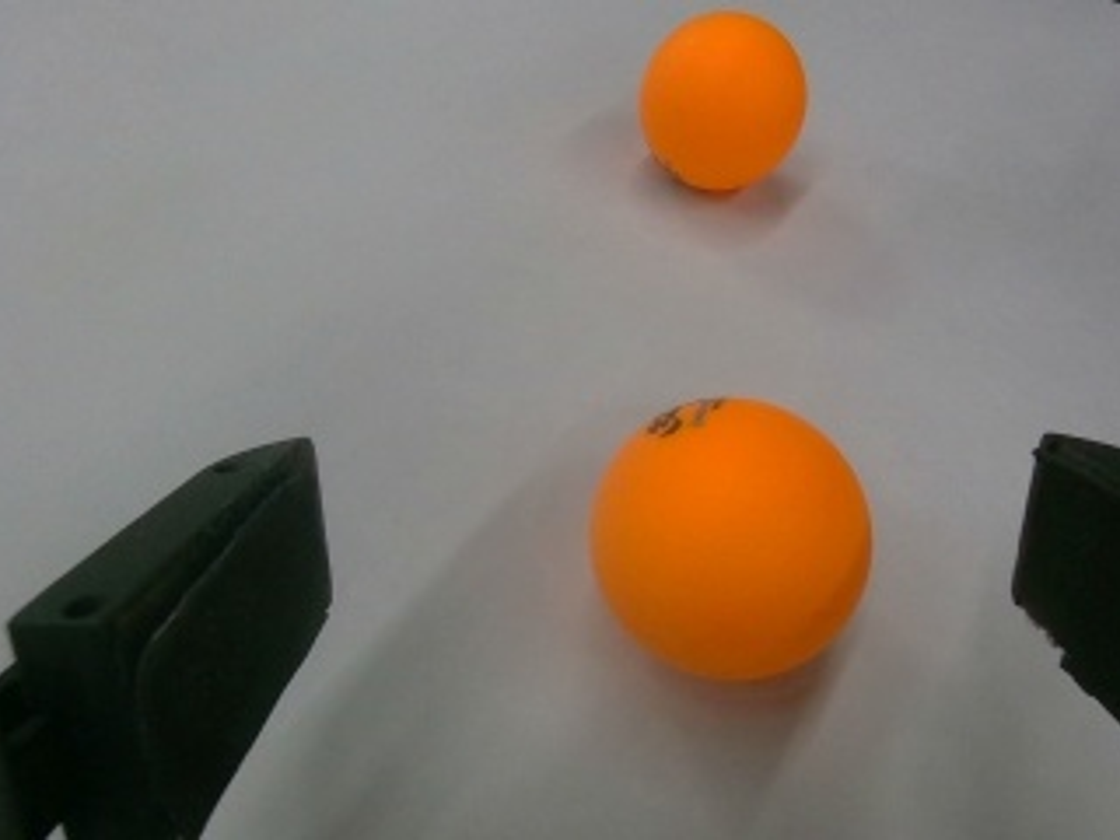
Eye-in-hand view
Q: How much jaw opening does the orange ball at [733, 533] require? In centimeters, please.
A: approximately 3.7 cm
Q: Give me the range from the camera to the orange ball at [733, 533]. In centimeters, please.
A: approximately 9.4 cm
